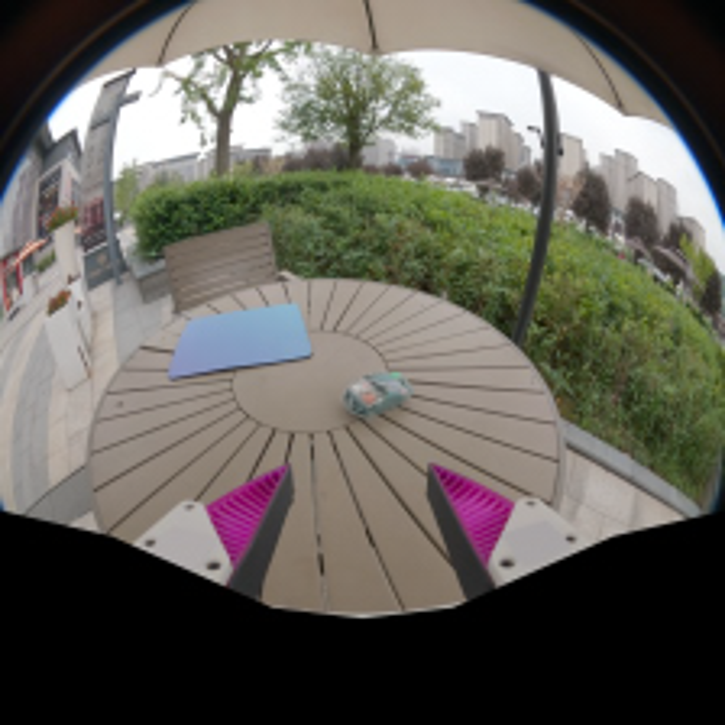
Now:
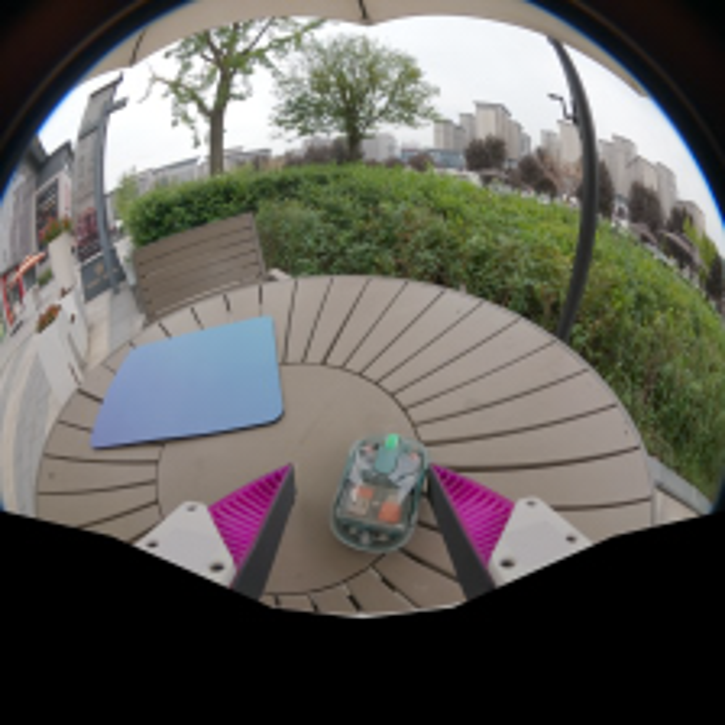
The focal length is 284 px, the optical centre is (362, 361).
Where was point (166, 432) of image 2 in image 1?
[236, 364]
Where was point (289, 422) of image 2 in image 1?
[316, 358]
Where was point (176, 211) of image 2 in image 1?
[183, 209]
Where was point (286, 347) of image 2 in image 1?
[309, 320]
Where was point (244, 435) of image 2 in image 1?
[289, 364]
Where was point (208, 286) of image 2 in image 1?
[225, 282]
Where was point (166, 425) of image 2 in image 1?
[235, 360]
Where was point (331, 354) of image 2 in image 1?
[339, 325]
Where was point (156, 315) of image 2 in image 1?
[183, 302]
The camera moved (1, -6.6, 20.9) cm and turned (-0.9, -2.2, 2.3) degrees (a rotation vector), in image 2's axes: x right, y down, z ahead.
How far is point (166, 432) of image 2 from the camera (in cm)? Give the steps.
Same point in image 1: (236, 364)
Lens distortion: too large to triangulate
Depth by eye ~ 22.8 cm
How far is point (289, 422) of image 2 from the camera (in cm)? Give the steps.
Same point in image 1: (316, 358)
Lens distortion: small
Corrected for the turn = (316, 358) rotated by (0.9, 2.2, -2.3) degrees = (327, 355)
Disparity in y = 355 - 422 = -67 px
Pixels from centre = 355 - 361 = -6 px
Depth = (focal length * move down - pixels from centre * move ahead) / disparity = (284 * (-6.6) - (-6) * 20.9) / (-67) = (-1874.4 - (-125.4)) / (-67) = -1749 / (-67) = 26.1 cm
